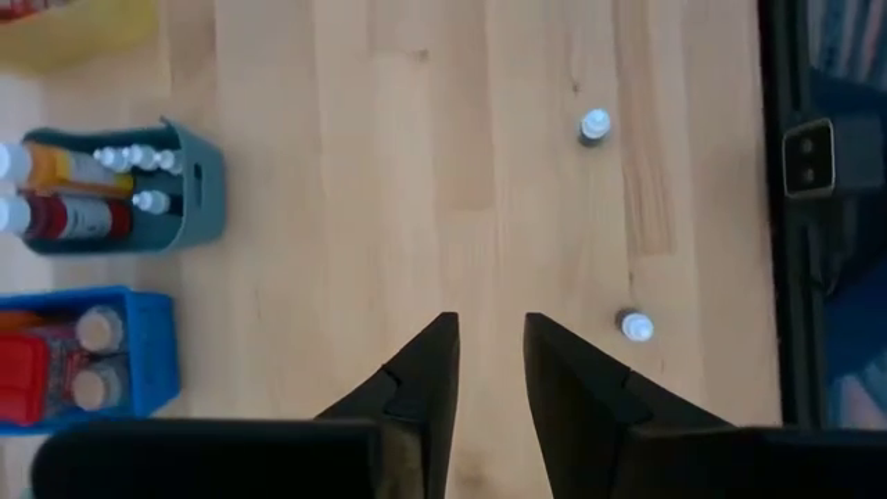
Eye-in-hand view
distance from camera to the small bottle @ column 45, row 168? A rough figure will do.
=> 330mm from the camera.
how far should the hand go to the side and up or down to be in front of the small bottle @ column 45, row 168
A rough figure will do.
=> Roughly 310mm left and 2mm up.
